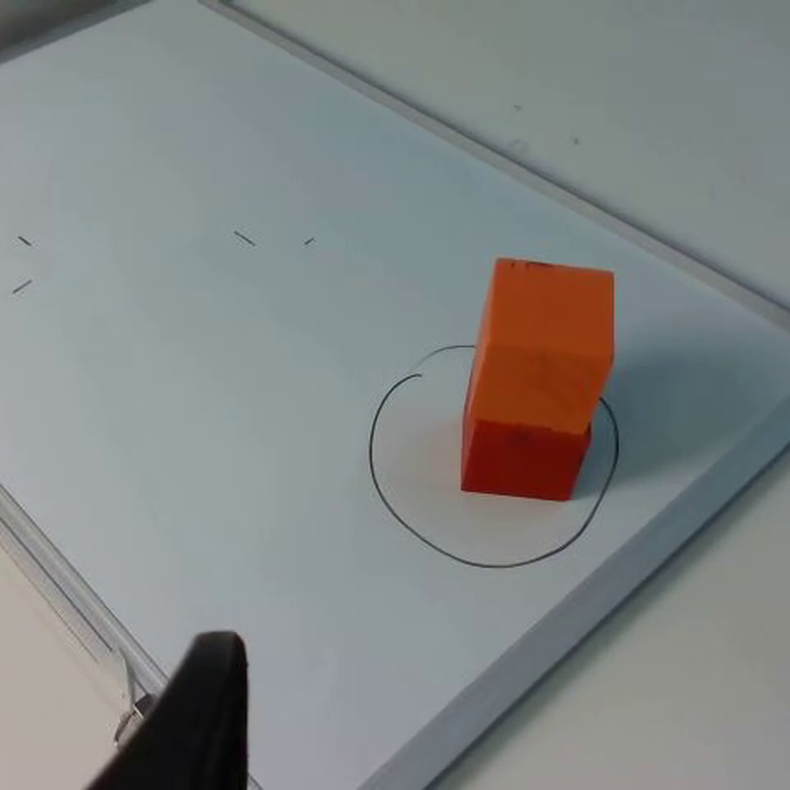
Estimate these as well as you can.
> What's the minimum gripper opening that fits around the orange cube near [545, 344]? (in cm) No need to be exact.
Probably around 5 cm.
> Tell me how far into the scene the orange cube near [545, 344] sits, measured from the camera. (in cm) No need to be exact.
Its depth is about 40 cm.
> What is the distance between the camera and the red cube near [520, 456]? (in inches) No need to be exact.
Looks like 18 in.
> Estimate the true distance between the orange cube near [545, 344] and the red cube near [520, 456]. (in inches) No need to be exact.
About 3 in, straight-line.
